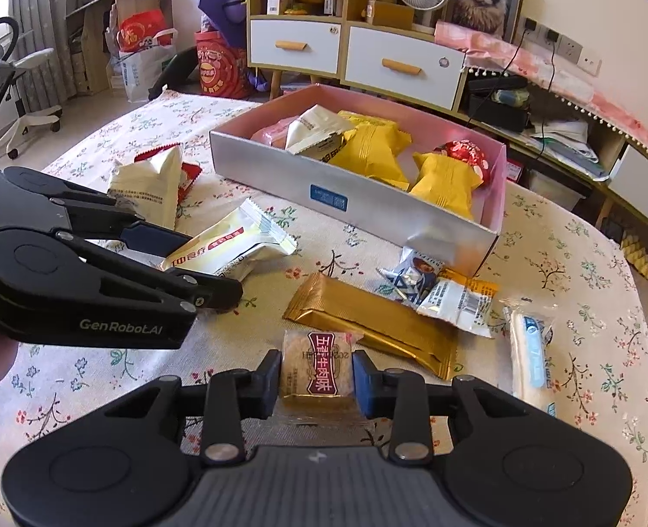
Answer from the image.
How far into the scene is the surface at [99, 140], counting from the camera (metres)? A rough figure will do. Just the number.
0.36
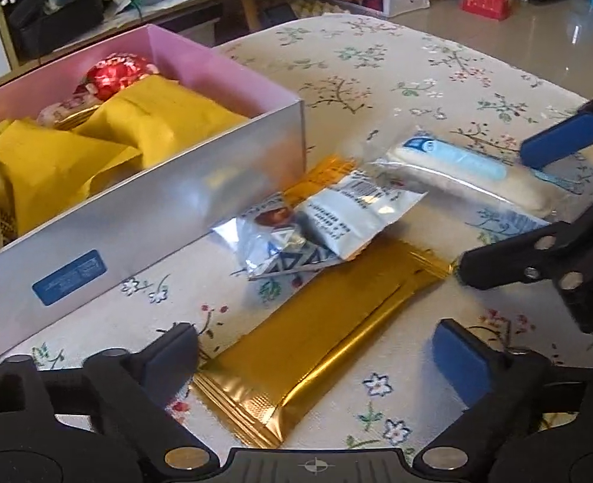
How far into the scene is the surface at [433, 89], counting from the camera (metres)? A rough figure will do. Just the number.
0.29
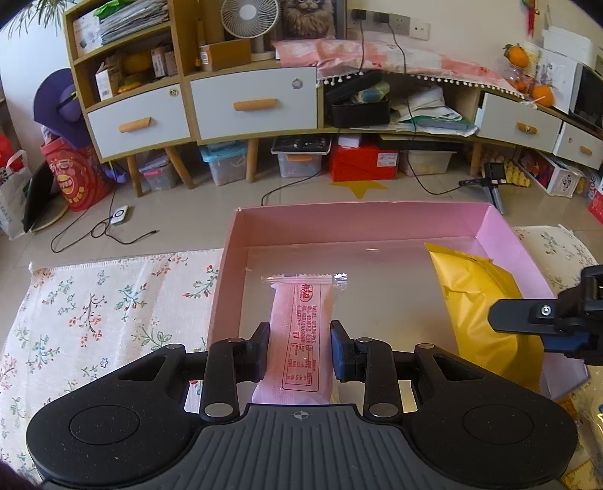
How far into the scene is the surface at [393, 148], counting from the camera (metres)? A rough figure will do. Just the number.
0.83
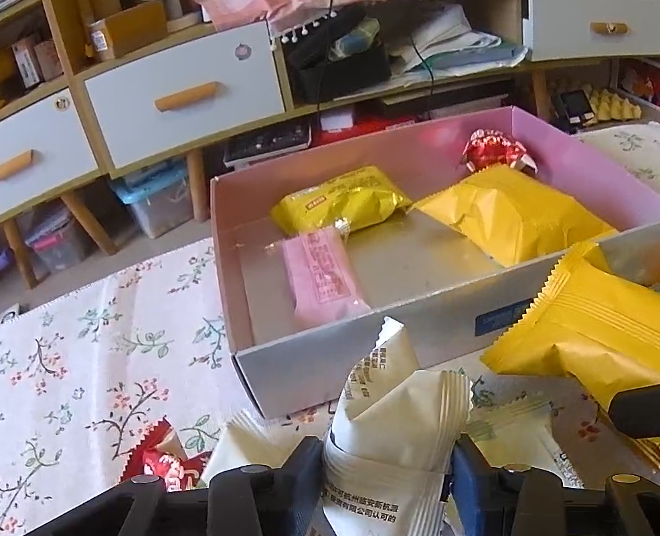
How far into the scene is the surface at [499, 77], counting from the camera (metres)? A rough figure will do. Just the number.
1.03
